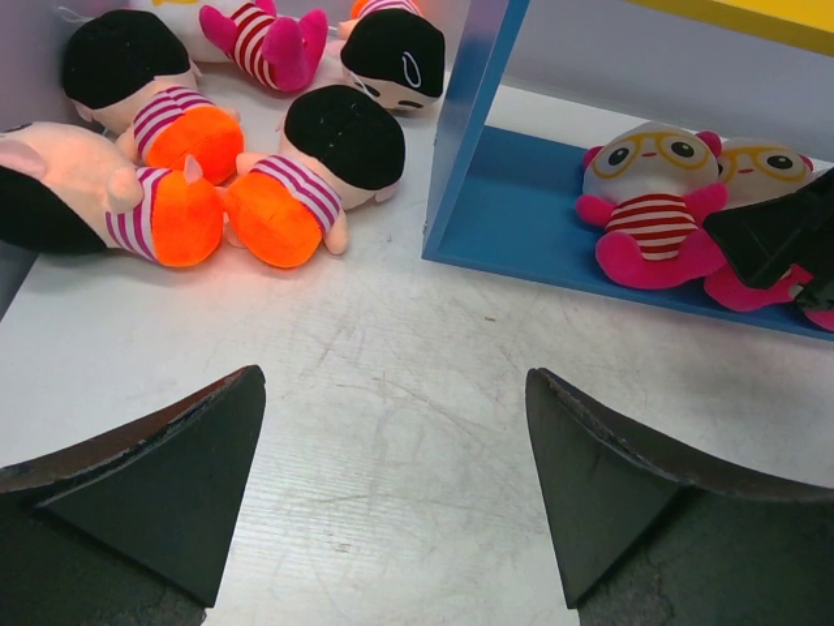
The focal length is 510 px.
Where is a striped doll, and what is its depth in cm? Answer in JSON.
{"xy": [279, 51], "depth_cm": 50.0}
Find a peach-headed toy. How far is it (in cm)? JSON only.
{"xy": [762, 170], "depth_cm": 50.0}
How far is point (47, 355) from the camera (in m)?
0.383
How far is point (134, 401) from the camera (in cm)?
37.9
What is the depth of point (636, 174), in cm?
48.5
